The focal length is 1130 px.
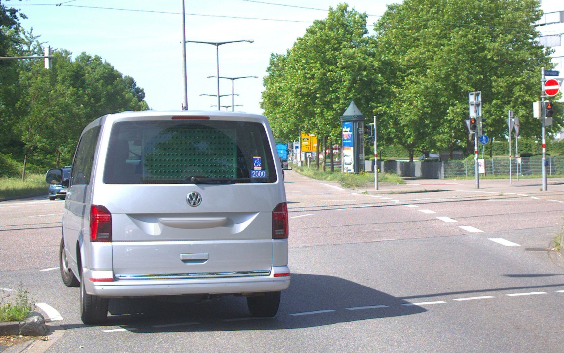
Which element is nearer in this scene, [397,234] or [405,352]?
[405,352]

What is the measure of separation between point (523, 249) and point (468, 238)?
248cm

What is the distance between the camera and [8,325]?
9.63m

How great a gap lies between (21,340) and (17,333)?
70 mm

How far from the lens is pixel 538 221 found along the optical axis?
24.4 meters

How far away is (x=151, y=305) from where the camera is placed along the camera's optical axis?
951cm

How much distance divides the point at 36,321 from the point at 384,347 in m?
3.05

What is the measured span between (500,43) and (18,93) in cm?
3367

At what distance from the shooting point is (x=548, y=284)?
45.3 ft

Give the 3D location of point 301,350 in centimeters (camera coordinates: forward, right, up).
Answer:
(918, 16, -140)

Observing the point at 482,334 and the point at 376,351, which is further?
the point at 482,334

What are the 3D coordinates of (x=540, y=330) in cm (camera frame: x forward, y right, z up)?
(1012, 230, -136)

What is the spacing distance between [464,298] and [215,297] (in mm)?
3866

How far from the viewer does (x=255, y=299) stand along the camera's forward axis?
9.65m

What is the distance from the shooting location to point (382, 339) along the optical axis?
9.67 meters

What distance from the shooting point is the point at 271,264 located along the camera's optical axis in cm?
972

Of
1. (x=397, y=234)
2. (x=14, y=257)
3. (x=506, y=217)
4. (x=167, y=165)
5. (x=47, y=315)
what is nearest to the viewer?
(x=167, y=165)

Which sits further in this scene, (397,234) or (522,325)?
(397,234)

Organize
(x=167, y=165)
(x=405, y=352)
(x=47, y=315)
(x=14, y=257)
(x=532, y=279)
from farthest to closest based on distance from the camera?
1. (x=14, y=257)
2. (x=532, y=279)
3. (x=47, y=315)
4. (x=167, y=165)
5. (x=405, y=352)

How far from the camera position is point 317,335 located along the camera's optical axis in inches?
391

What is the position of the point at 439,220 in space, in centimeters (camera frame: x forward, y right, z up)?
(2525, 351, -97)

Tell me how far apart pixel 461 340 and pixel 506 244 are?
949 centimetres

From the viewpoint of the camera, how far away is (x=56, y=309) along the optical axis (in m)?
11.7
